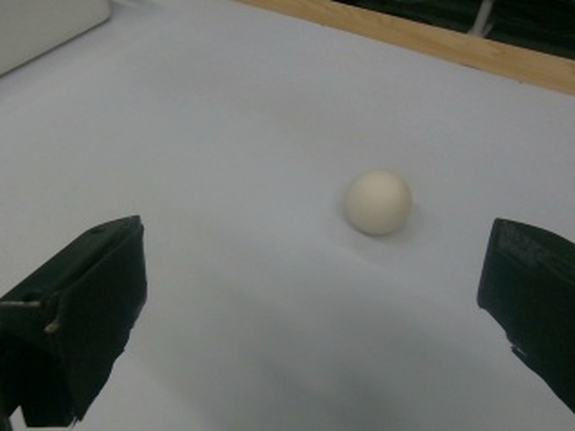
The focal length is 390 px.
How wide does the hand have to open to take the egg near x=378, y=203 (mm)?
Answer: 40 millimetres
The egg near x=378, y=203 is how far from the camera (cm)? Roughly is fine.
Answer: 23 centimetres
